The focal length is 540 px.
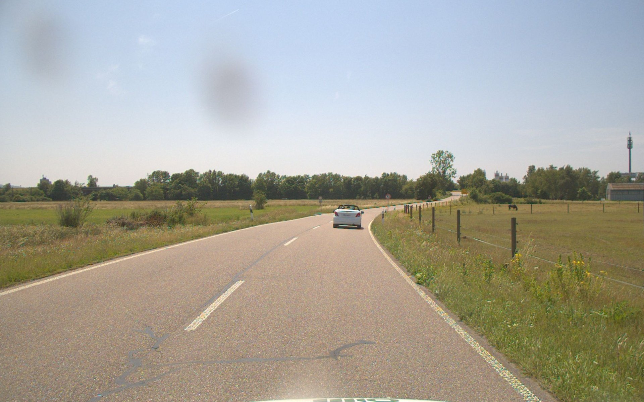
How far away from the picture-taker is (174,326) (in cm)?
641

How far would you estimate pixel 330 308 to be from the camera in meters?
7.65

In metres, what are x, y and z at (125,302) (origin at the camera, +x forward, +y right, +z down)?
(7.93, -2.95, 1.46)

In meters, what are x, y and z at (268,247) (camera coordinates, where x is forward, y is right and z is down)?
(17.36, -1.88, 1.52)

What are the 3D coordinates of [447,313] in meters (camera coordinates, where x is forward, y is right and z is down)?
(7.39, 1.64, 1.51)

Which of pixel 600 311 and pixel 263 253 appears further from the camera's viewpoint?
pixel 263 253

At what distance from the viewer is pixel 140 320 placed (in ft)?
21.9

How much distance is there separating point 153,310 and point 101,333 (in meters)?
1.27

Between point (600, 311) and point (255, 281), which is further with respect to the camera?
point (255, 281)

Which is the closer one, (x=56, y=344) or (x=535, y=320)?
(x=56, y=344)

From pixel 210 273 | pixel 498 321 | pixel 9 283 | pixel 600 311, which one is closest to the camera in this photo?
pixel 498 321

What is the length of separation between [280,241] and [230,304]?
1186 centimetres

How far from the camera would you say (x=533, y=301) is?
24.2ft

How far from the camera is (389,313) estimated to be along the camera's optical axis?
7.36m

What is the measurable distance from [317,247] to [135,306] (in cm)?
1022

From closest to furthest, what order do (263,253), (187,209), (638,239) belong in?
(263,253)
(638,239)
(187,209)

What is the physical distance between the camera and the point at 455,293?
26.8ft

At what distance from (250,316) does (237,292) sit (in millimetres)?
1740

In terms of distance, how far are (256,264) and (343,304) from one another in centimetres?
498

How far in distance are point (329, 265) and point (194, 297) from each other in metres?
4.98

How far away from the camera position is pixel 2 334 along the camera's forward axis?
19.2 feet

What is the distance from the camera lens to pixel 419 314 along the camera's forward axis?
24.2 feet

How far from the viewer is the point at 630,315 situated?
717 centimetres
